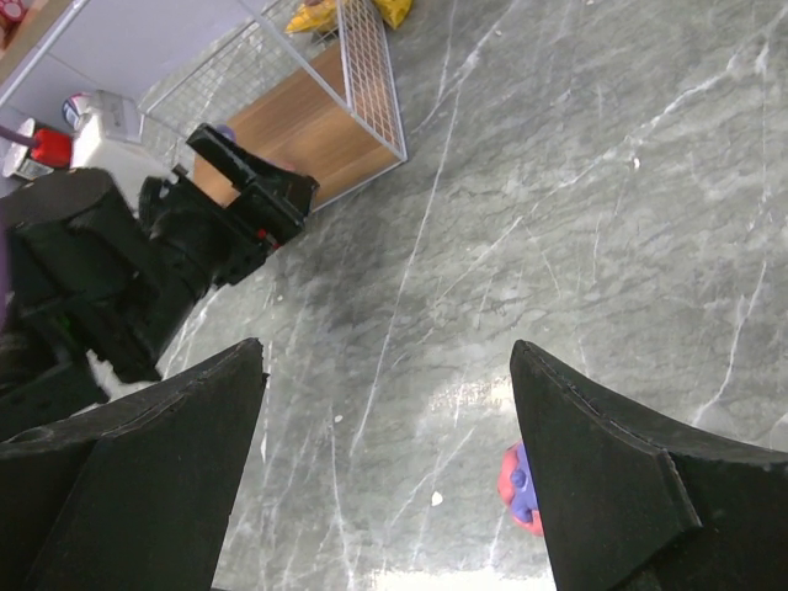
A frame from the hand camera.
> The yellow bag located at (395, 19) — how far ahead of the fingertips along the approach axis? Report lengths in centimetres.
43.8 cm.
